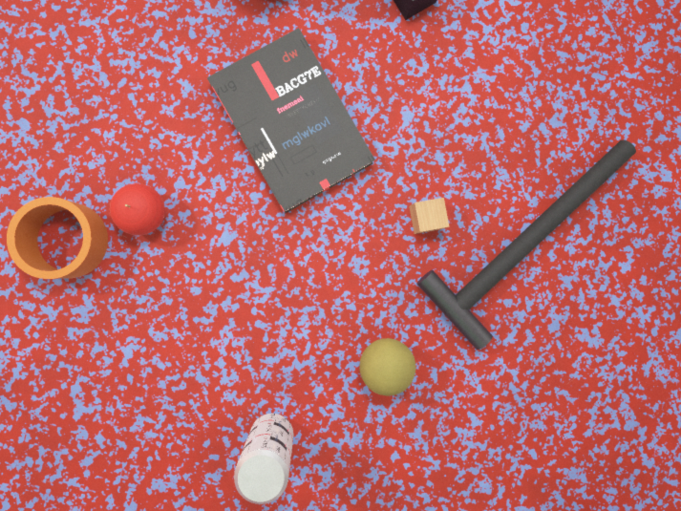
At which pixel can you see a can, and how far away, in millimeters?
(265, 459), 493 millimeters

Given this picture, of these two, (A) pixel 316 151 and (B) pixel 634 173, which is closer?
(A) pixel 316 151

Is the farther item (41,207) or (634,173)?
(634,173)

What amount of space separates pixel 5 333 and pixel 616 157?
30.87 inches

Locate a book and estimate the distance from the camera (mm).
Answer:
[291, 119], 617 mm

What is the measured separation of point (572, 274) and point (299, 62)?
1.436 ft

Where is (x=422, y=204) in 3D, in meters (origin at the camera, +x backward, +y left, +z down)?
(-0.608, -0.099, -0.061)

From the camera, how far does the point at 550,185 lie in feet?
2.147

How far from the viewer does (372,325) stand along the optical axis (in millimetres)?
636

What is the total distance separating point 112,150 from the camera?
626mm

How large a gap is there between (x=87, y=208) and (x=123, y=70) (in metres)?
0.180

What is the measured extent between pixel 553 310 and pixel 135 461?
0.554m

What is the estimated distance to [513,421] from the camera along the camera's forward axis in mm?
642

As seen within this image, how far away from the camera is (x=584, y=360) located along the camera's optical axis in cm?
65.0

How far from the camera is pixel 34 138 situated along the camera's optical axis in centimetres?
62.1

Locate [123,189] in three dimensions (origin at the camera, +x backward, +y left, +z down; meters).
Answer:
(-0.578, 0.249, -0.075)

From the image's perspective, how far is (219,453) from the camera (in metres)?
0.622

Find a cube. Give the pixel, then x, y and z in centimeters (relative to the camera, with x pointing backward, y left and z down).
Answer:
(429, 215), at (-60.8, -10.7, -4.8)

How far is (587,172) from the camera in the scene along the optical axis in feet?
2.101
